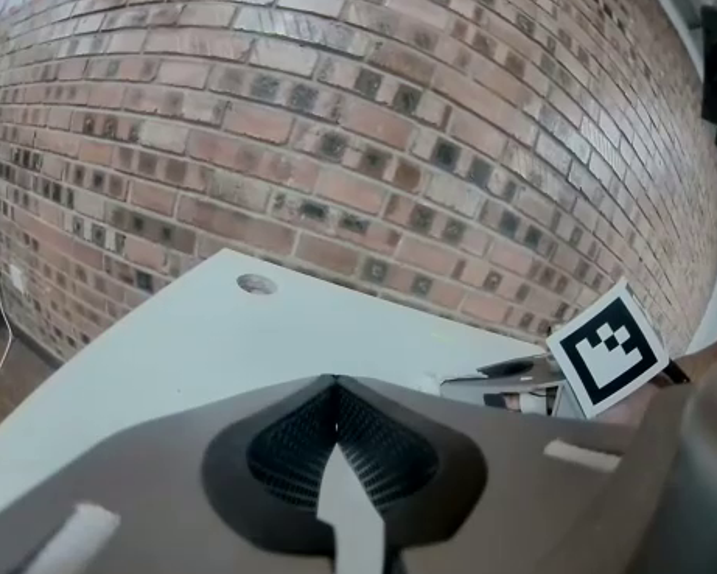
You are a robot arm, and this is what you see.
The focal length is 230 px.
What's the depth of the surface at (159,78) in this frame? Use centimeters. About 23.4 centimeters from the camera.
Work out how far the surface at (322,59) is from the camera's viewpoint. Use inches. 10.8 inches.
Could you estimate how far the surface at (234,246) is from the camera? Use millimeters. Estimated at 387 millimeters.
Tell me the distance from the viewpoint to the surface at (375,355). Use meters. Roughly 0.287 meters from the viewpoint.
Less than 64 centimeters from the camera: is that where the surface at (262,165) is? Yes.
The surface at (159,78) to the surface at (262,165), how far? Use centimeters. Close to 27.9 centimeters.
